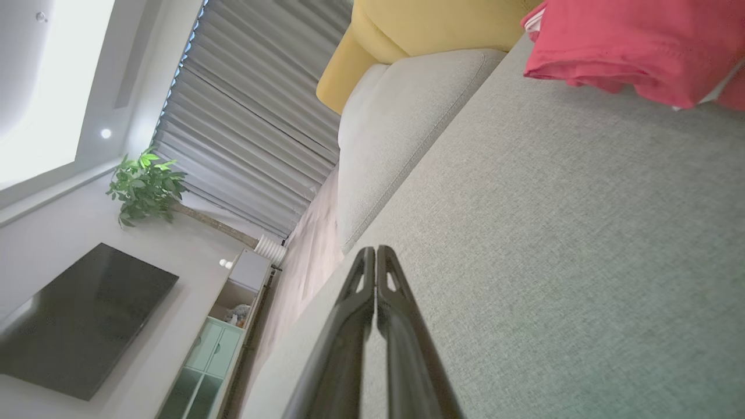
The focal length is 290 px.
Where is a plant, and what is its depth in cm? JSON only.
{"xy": [142, 186], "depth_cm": 280.5}
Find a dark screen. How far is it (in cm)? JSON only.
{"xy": [82, 320], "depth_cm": 198.5}
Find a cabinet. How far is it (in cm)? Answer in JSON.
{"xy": [216, 349], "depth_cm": 214.5}
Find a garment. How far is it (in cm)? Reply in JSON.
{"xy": [634, 49], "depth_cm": 12.8}
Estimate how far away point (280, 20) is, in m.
3.014
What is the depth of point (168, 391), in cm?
187.8
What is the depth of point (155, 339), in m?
2.239
